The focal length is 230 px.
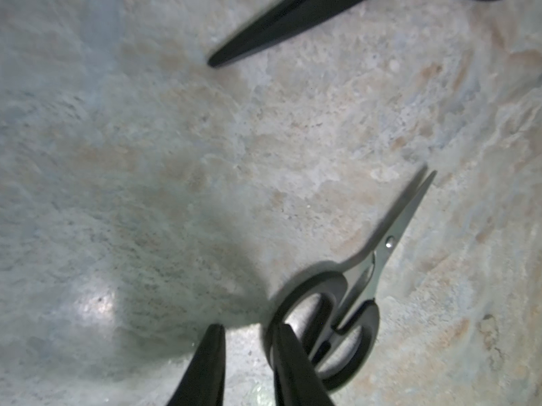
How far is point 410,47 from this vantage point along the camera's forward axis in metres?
0.109

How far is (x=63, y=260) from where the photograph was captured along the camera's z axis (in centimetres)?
7.1

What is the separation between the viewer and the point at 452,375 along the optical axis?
0.550 ft

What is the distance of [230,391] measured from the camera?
10.4 centimetres

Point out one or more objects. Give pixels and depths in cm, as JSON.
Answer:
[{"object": "small black-handled scissors", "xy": [350, 298], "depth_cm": 11.6}]

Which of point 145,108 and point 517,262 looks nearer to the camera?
point 145,108

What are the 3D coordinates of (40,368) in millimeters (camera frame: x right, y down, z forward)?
(-83, 56, 73)

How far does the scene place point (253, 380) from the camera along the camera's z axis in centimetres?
10.8

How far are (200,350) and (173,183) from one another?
0.056 m

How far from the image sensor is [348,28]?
9.6 cm

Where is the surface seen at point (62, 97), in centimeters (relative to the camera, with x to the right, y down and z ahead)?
(-6.4, -3.0, 6.5)

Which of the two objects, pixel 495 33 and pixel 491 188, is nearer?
pixel 495 33

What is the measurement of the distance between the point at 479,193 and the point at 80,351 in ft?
0.689

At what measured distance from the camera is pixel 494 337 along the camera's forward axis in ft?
0.586

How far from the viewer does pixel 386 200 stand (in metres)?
0.119

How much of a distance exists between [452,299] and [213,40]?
0.187m

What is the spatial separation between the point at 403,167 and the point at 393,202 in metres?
0.016

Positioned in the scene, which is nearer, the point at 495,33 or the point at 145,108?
the point at 145,108
